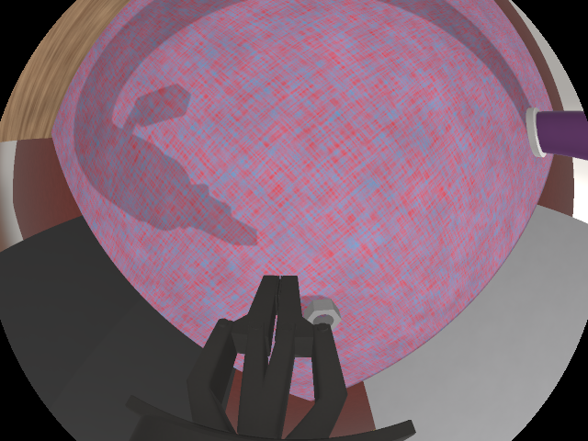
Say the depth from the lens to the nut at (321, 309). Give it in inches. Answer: That's 6.6 inches.
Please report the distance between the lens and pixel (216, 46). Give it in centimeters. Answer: It's about 11.5 centimeters away.
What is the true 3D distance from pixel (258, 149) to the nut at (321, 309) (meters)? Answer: roughly 0.152 meters
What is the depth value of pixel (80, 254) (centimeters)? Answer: I'd estimate 30.7 centimeters.
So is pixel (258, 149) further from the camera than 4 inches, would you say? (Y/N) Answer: Y
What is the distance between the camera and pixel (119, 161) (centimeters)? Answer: About 14.2 centimeters from the camera.
